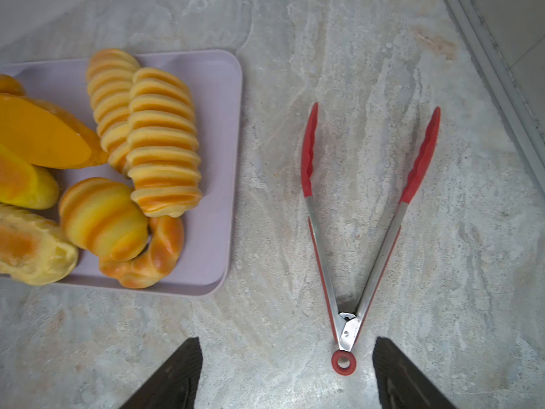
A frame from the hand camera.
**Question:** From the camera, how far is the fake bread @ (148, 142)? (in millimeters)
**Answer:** About 223 millimeters.

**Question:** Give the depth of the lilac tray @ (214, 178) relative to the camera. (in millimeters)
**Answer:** About 269 millimeters.

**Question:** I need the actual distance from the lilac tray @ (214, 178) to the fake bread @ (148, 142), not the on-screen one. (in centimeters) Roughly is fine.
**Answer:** About 7 centimeters.

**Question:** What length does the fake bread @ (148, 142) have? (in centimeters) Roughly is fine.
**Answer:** About 14 centimeters.

